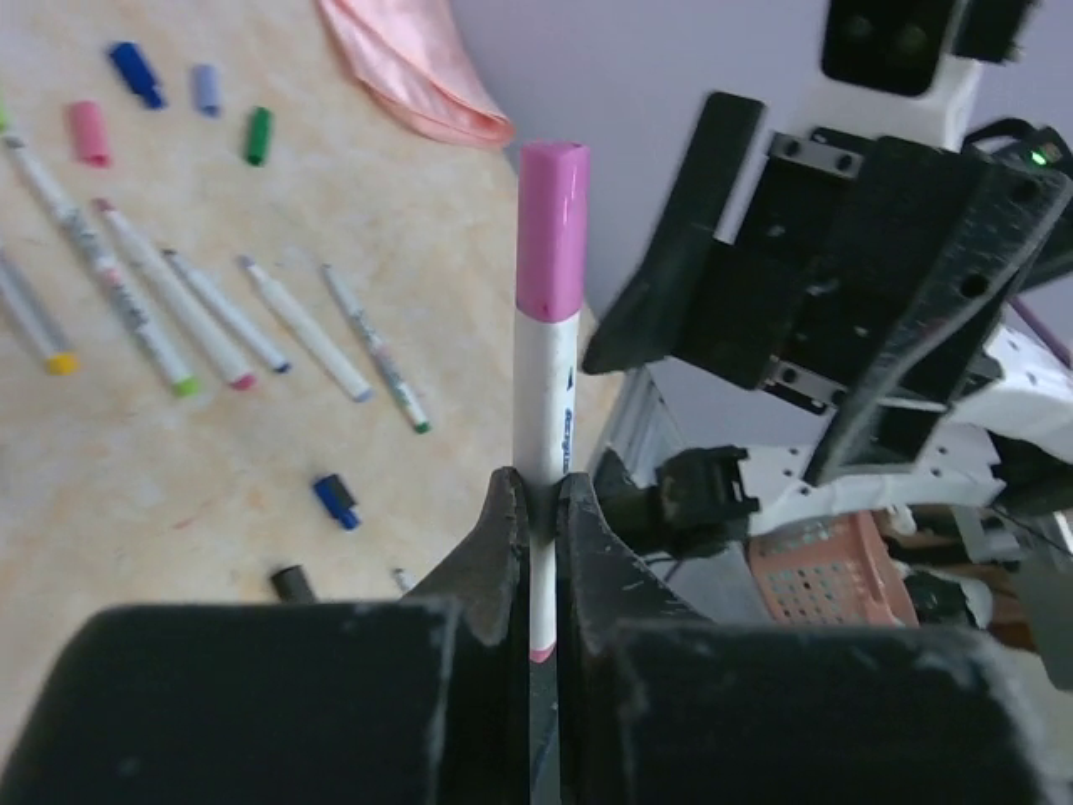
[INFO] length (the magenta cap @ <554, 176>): 3 cm
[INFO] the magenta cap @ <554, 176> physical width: 1 cm
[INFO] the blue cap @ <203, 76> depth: 39 cm
